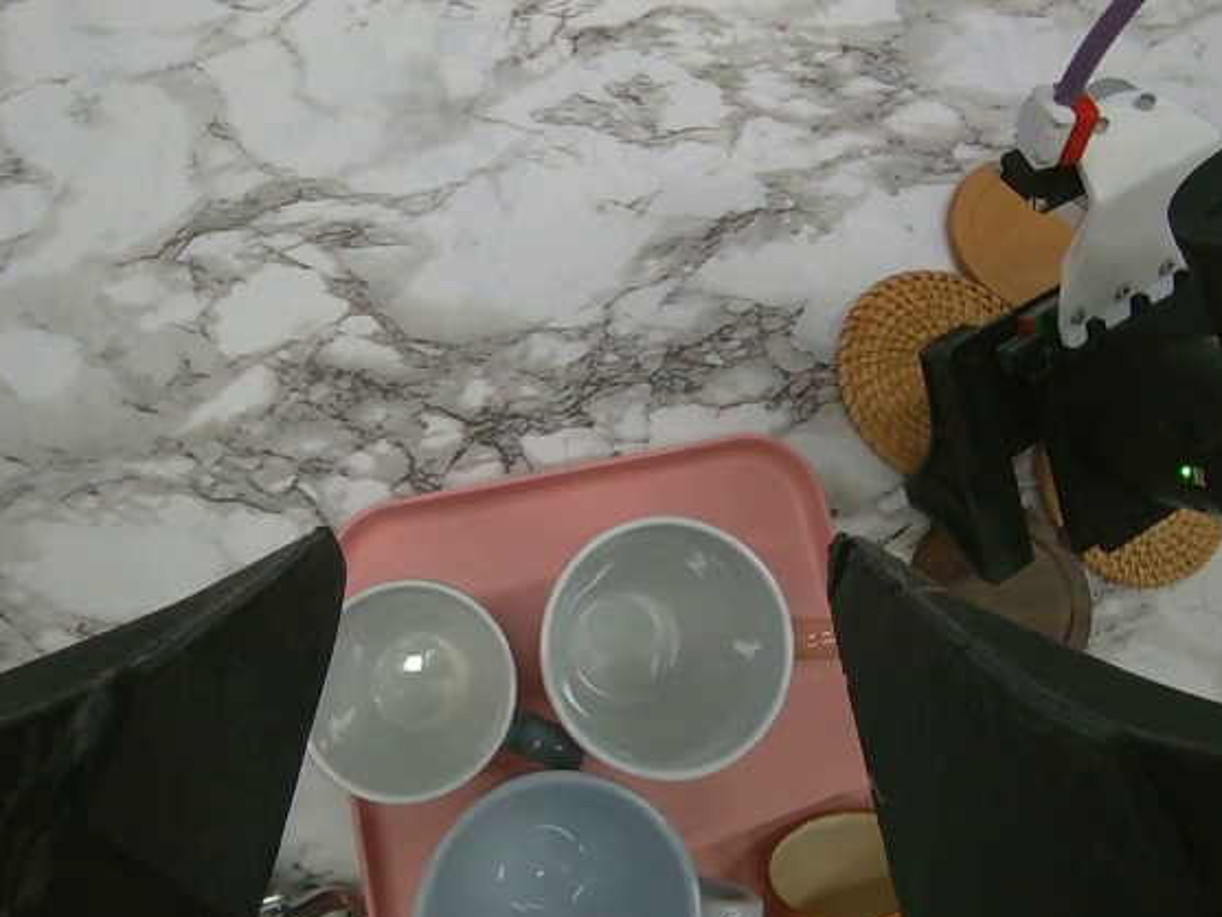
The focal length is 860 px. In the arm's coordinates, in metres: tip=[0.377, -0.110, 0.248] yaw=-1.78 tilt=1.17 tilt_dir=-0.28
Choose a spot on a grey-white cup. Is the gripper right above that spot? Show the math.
Grey-white cup: at (665, 626)
Where the gripper would land: (542, 622)
Error right in the image ~ 0.050 m
Error up in the image ~ 0.004 m
Image right, in the arm's axes = (cos(yaw), sin(yaw)) = (cos(-1.78), sin(-1.78)) = (-0.208, -0.978)
Image up, in the arm's axes = (-sin(yaw), cos(yaw)) = (0.978, -0.208)
Move = error right * image right + error up * image up = 0.050 * (-0.208, -0.978) + 0.004 * (0.978, -0.208) = (-0.006, -0.050) m
Target = tip + move = (0.377, -0.110) + (-0.006, -0.050) = (0.371, -0.160) m
Distance to move = sqrt((-0.006)**2 + (-0.050)**2) = 0.050 m
Lined up (within 0.02 m)? 0.050 >= 0.02, so no
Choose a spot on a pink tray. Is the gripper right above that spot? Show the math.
Pink tray: at (494, 538)
Where the gripper would land: (542, 622)
Error right in the image ~ -0.015 m
Error up in the image ~ 0.044 m
Image right, in the arm's axes = (cos(yaw), sin(yaw)) = (cos(-1.78), sin(-1.78)) = (-0.208, -0.978)
Image up, in the arm's axes = (-sin(yaw), cos(yaw)) = (0.978, -0.208)
Move = error right * image right + error up * image up = -0.015 * (-0.208, -0.978) + 0.044 * (0.978, -0.208) = (0.046, 0.006) m
Target = tip + move = (0.377, -0.110) + (0.046, 0.006) = (0.423, -0.104) m
Distance to move = sqrt(0.046**2 + 0.006**2) = 0.046 m
Lined up (within 0.02 m)? 0.046 >= 0.02, so no
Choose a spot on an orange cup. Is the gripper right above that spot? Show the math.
Orange cup: at (830, 882)
Where the gripper would land: (542, 622)
Error right in the image ~ 0.118 m
Error up in the image ~ -0.093 m
Image right, in the arm's axes = (cos(yaw), sin(yaw)) = (cos(-1.78), sin(-1.78)) = (-0.208, -0.978)
Image up, in the arm's axes = (-sin(yaw), cos(yaw)) = (0.978, -0.208)
Move = error right * image right + error up * image up = 0.118 * (-0.208, -0.978) + (-0.093) * (0.978, -0.208) = (-0.115, -0.096) m
Target = tip + move = (0.377, -0.110) + (-0.115, -0.096) = (0.262, -0.206) m
Distance to move = sqrt((-0.115)**2 + (-0.096)**2) = 0.150 m
Lined up (within 0.02 m)? 0.150 >= 0.02, so no
